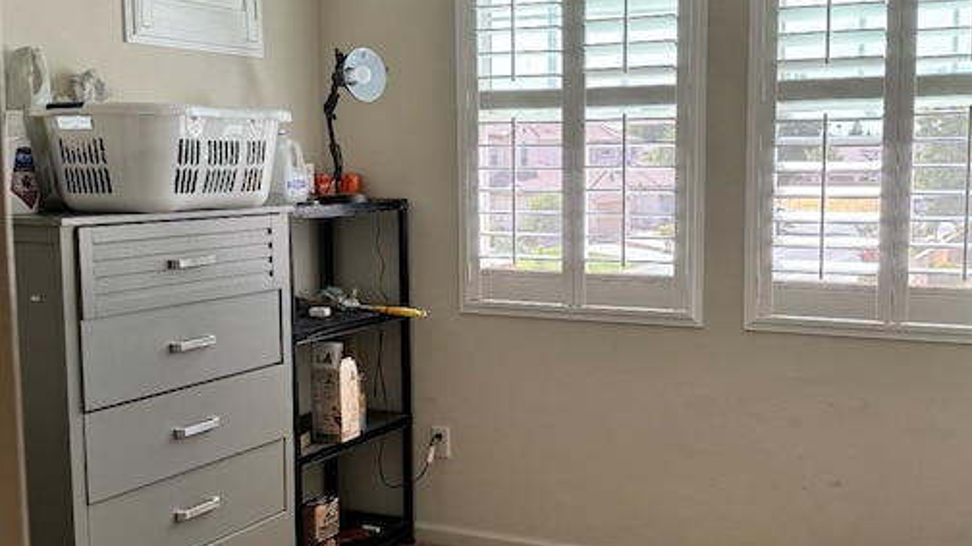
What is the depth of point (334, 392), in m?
3.749
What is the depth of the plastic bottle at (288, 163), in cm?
352.3
